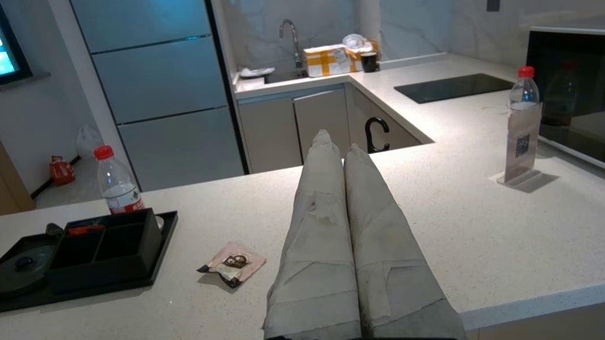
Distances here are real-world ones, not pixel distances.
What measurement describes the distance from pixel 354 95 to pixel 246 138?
2.225 feet

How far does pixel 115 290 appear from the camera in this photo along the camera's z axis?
651mm

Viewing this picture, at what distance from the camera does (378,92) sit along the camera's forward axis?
169.2 cm

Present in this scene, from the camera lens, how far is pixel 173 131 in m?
2.11

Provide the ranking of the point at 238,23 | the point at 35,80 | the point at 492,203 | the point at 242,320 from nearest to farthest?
the point at 242,320, the point at 492,203, the point at 238,23, the point at 35,80

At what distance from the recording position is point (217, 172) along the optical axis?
7.319ft

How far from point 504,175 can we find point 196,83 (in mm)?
1642

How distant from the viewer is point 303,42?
2598 mm

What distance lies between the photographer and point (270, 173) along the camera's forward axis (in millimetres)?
1018

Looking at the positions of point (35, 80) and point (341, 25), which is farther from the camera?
point (35, 80)

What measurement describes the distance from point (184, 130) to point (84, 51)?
0.62 m

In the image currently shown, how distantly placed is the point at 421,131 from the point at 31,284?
1.05 m

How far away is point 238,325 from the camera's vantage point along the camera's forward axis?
54.4 cm

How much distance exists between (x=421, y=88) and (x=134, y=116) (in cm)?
149.5

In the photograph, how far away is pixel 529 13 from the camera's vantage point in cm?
149.7

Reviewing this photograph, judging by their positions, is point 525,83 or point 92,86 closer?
point 525,83

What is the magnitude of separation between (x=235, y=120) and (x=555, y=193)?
1702 millimetres

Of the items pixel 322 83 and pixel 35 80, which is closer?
pixel 322 83

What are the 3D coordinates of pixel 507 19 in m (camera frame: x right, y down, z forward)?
(0.904, -0.665, 1.632)

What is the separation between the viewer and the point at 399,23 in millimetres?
2071

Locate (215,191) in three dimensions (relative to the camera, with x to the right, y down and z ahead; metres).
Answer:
(-0.224, 0.056, 0.967)

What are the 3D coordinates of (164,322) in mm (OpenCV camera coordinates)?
(-214, 236, 571)

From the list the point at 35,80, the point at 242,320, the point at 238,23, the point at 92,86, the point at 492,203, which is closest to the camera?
the point at 242,320
